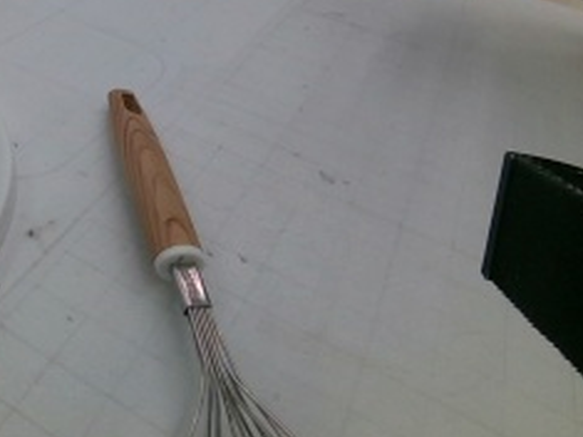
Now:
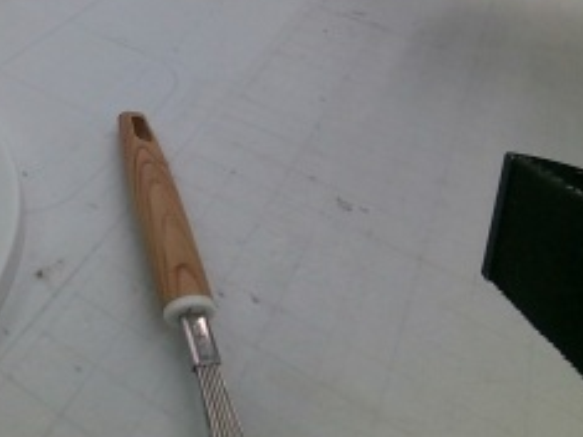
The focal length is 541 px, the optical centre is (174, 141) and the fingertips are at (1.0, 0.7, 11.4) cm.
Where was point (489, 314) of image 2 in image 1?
[468, 274]
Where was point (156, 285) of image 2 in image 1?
[146, 241]
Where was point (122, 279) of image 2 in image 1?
[113, 239]
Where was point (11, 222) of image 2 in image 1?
[2, 187]
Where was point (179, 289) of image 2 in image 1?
[170, 239]
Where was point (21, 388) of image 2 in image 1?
[12, 335]
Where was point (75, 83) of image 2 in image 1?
[65, 66]
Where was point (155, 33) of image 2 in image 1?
[142, 25]
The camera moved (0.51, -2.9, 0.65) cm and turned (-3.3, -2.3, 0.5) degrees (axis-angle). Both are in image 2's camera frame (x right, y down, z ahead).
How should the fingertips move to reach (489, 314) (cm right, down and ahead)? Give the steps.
In image 1: (468, 274)
Lens distortion: small
With the camera's turn undone = (468, 274) rotated by (3.3, 2.3, -0.5) degrees = (494, 241)
Shift in y = 241 − 314 = -73 px
Pixels from centre = 241 − 141 = 100 px
Depth = (focal length × move down − pixels from centre × move ahead) / shift = (541 × (-2.9) − 100 × 0.65) / (-73) = (-1568.9 − 65) / (-73) = -1633.9 / (-73) = 22.4 cm
Right of the camera ≈ 13.2 cm
Down from the camera ≈ 7.2 cm
Offset = (right, down, depth) − fingertips = (13.2, 7.2, 22.4) − (1.0, 0.7, 11.4) = (12.2, 6.5, 11.0) cm
Between the fingers? no
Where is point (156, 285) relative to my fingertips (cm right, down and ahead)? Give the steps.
In image 1: (146, 241)
Lens distortion: small
With the camera's turn undone = (146, 241) rotated by (3.3, 2.3, -0.5) degrees = (169, 209)
Shift in y = 209 − 285 = -76 px
Pixels from centre = 209 − 141 = 68 px
Depth = (focal length × move down − pixels from centre × move ahead) / shift = (541 × (-2.9) − 68 × 0.65) / (-76) = (-1568.9 − 44.2) / (-76) = -1613.1 / (-76) = 21.2 cm
Right of the camera = (x − centre x) × depth / focal length = (156 − 174) × 21.2 / 541 = -0.7 cm
Down from the camera = (y − centre y) × depth / focal length = (285 − 141) × 21.2 / 541 = 5.6 cm
Offset = (right, down, depth) − fingertips = (-0.7, 5.6, 21.2) − (1.0, 0.7, 11.4) = (-1.7, 4.9, 9.8) cm
Between the fingers? no
